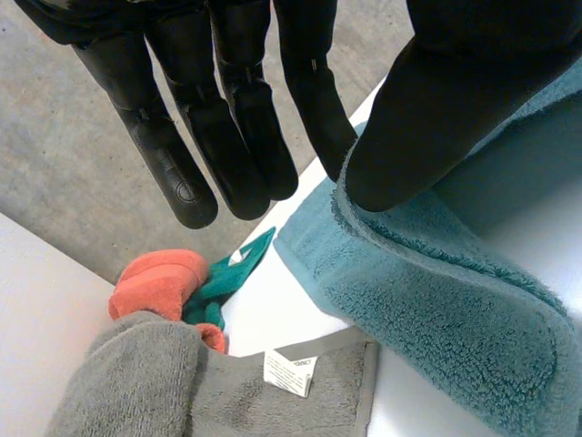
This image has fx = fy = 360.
[request] Which is farther away in this picture, point (242, 413) or point (206, 370)?
[reply] Point (206, 370).
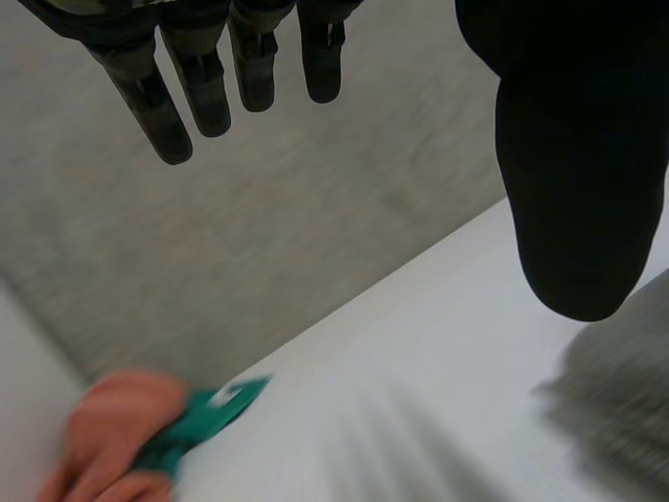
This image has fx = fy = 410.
[request] Which is farther away in this picture, point (599, 464) or point (64, 295)?
[reply] Point (64, 295).
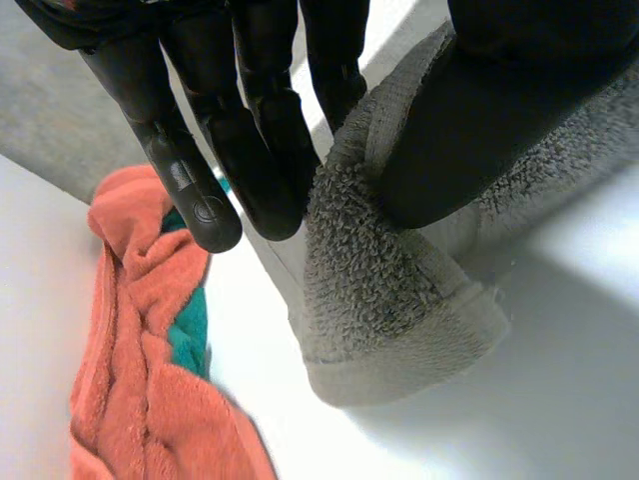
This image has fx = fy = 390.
[request] Which is farther away in this picture, point (384, 38) or point (66, 93)?
[reply] Point (66, 93).
